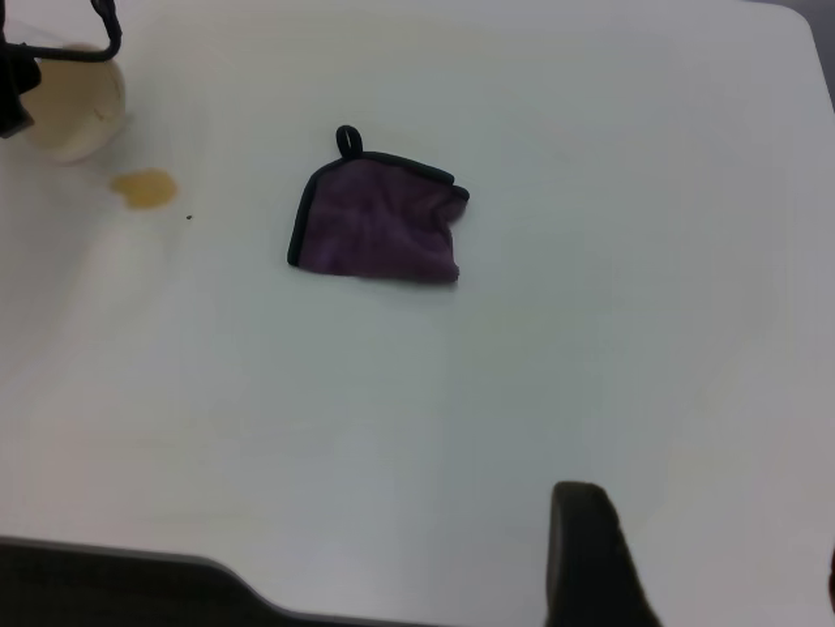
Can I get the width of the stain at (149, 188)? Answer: 3.9cm
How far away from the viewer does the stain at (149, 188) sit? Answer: 59.1cm
